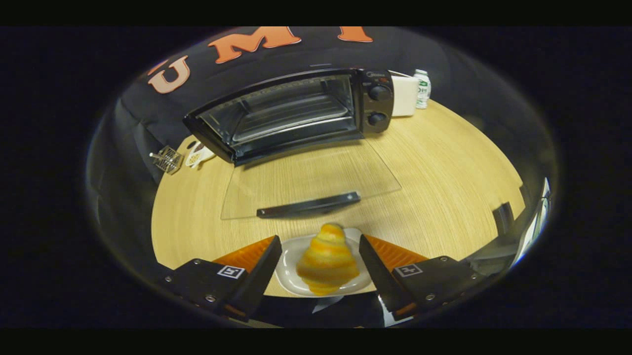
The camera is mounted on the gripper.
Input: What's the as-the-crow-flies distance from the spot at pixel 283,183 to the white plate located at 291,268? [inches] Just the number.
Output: 7.2
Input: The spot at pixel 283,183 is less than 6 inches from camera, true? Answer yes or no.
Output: No
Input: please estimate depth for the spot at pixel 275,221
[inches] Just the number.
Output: 10.8
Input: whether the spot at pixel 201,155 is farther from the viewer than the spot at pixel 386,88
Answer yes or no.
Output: Yes
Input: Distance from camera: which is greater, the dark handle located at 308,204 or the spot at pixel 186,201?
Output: spot at pixel 186,201
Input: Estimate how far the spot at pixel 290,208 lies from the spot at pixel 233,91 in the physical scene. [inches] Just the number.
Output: 9.2
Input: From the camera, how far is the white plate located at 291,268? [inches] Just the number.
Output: 8.6
